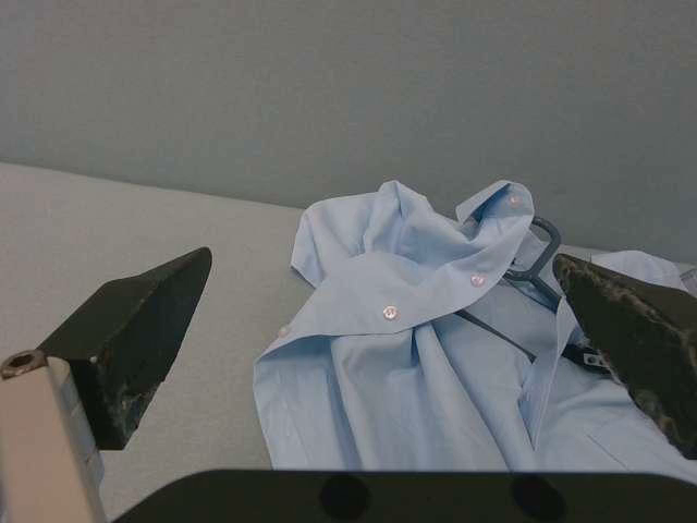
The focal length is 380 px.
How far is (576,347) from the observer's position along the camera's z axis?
35.5cm

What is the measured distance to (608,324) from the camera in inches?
3.67

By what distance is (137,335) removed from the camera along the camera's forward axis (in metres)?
0.08

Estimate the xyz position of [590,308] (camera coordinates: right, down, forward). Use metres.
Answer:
(0.066, 0.012, 0.100)

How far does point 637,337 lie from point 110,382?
0.364ft

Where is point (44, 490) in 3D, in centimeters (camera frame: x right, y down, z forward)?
(-4.0, 3.1, 5.2)

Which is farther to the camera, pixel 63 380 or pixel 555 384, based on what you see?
pixel 555 384

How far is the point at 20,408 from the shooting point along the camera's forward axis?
0.204 ft

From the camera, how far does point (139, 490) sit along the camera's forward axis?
26.5 centimetres

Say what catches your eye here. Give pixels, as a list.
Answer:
- dark hanger (534, 262)

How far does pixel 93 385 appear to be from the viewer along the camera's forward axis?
2.78 inches

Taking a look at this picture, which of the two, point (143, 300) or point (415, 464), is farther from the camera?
point (415, 464)

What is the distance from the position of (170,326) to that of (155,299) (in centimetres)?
1.0

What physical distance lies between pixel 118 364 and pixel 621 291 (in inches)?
4.40

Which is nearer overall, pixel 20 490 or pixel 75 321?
pixel 20 490

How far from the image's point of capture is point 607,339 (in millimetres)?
94

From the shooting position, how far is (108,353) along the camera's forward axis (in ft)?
0.24

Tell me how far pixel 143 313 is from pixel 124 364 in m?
0.01
